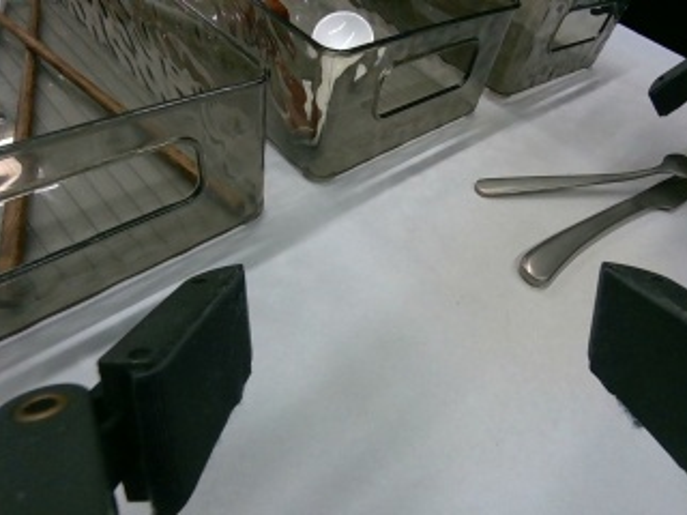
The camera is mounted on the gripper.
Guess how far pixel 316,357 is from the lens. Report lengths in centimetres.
19.3 centimetres.
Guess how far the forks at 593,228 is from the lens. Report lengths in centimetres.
26.4 centimetres.
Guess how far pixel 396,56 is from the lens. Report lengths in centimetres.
22.4 centimetres.
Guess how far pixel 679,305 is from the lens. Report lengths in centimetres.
7.3 centimetres.
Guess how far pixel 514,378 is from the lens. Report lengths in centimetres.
19.7 centimetres.
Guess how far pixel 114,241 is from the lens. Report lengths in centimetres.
18.2 centimetres.
